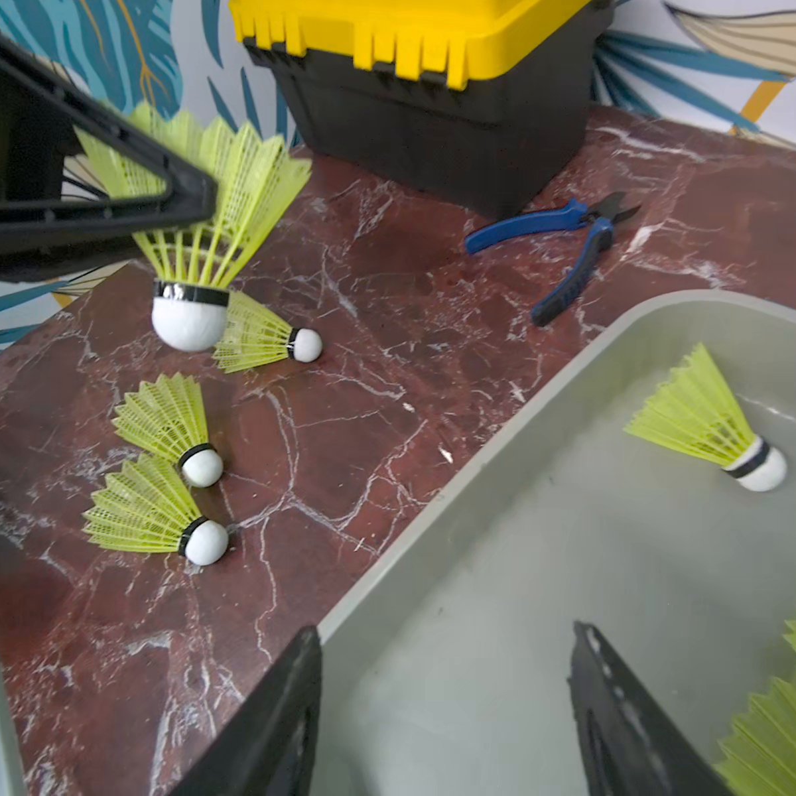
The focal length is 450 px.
> Splitting the photo down the middle, which half would be safe to throw away if the part of the grey tray at (580, 523) is needed, right or left?
left
> To drag the grey tray at (580, 523) away from the centre of the photo, which way should it be pulled, left or right?
right
